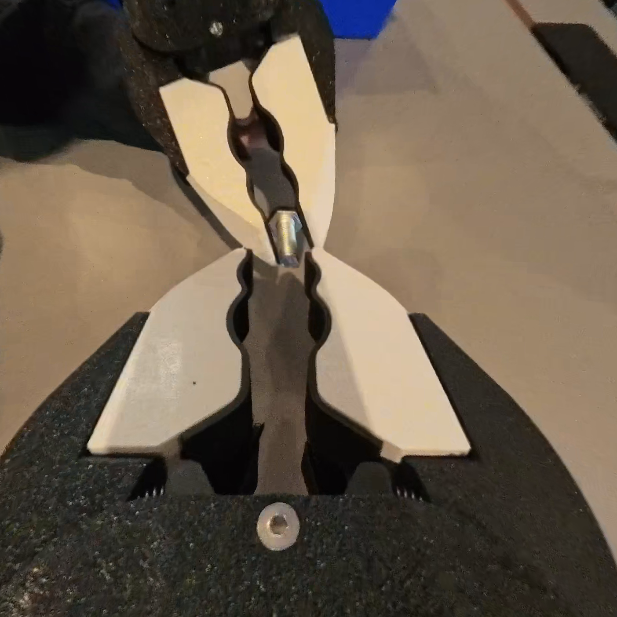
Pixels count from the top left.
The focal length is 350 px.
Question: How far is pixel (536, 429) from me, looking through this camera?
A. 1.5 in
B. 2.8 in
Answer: B

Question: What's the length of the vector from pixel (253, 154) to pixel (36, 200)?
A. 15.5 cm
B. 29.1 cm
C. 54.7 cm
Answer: A

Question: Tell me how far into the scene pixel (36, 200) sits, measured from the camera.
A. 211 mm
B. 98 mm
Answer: A

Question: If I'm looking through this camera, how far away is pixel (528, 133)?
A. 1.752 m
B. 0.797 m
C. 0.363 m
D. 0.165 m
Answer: C

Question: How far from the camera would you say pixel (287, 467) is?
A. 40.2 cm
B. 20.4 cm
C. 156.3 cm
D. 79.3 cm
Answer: B

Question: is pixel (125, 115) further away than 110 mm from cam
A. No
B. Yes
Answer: B

